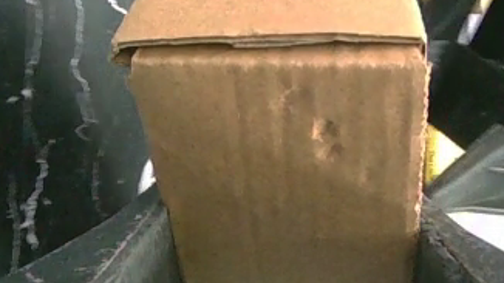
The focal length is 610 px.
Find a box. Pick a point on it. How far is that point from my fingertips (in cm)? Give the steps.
Where the fingertips would meet: pixel (290, 194), depth ≈ 14.9 cm
Box: pixel (269, 39), depth ≈ 9.8 cm
Forward = object depth − fingertip depth = 9.8 − 14.9 = -5.1 cm
Right of the fingertips ≈ -0.3 cm
Down from the fingertips ≈ -3.1 cm
Distance = √(forward² + right² + down²) = √((-5.1)² + (-0.3)² + (-3.1)²) = 6.0 cm
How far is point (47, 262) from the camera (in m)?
0.092
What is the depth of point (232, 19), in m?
0.102
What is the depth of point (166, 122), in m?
0.105
